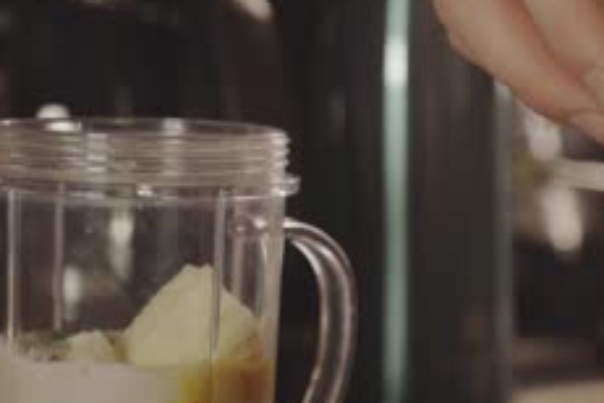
- 3D dist the spot at (346, 197) to the blender cup rim at (137, 158): 20.0 centimeters
- depth to the blender cup rim: 74.5 centimeters
- the fruit chunk at (192, 323) depth estimate: 74.3 centimeters
- the spot at (346, 197) depth estimate: 93.5 centimeters
- depth at the spot at (550, 3): 65.3 centimeters
